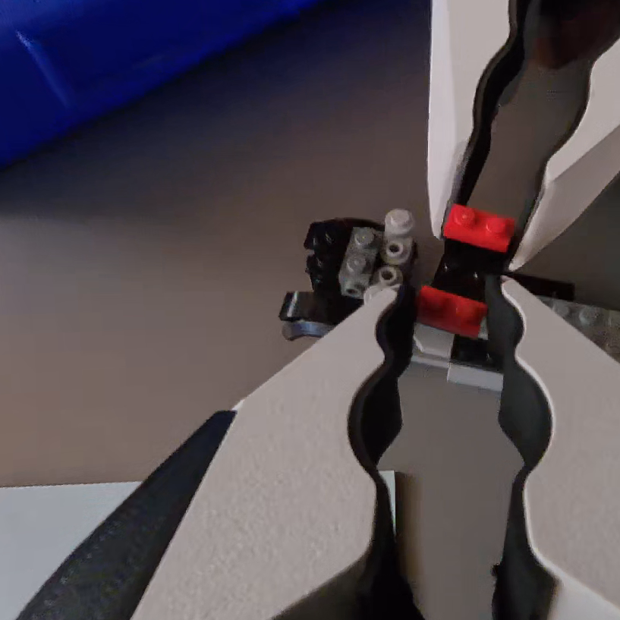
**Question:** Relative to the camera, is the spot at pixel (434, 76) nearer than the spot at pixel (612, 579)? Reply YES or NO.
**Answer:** NO

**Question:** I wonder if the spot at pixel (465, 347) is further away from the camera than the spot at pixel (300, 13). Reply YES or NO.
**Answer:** NO

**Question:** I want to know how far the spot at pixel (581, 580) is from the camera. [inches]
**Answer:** around 2.4 inches

